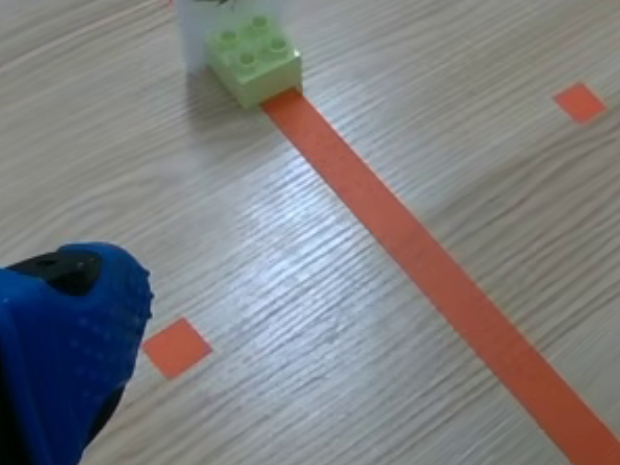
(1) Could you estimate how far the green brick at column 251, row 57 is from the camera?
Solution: approximately 36.3 cm
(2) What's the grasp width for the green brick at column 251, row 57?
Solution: approximately 3.6 cm
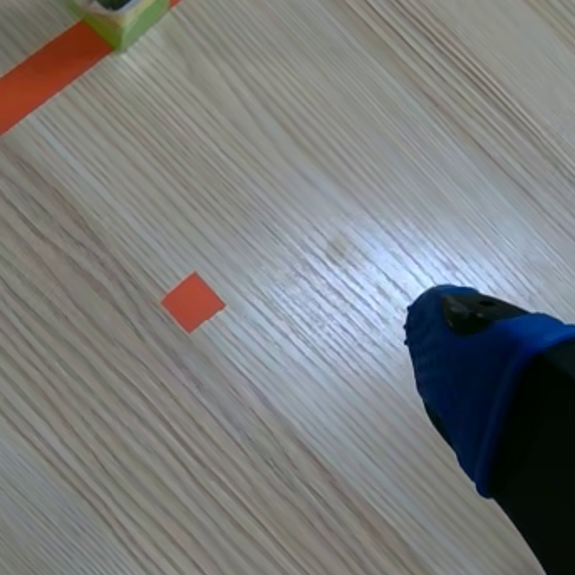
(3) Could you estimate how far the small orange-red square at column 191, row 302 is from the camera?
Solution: approximately 27.5 cm
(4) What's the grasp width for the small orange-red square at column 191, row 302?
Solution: approximately 1.9 cm
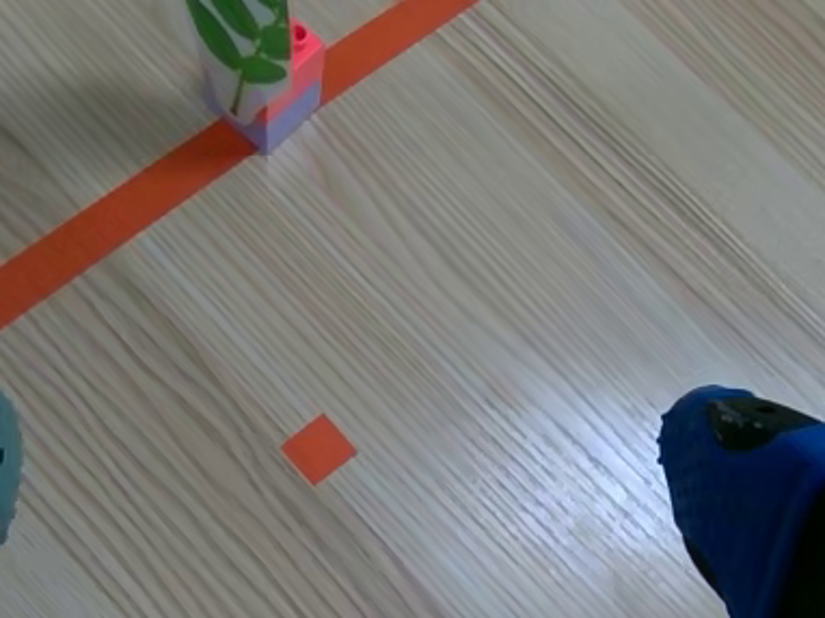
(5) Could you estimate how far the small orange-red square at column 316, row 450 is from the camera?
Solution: approximately 30.2 cm
